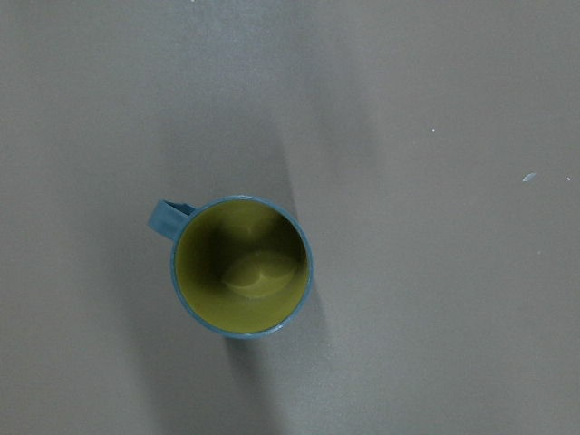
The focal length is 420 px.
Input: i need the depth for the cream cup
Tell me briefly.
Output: I don't see a cream cup.
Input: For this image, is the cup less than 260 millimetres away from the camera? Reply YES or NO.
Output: NO
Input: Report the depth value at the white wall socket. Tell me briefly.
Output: This image doesn't seem to have a white wall socket in it.
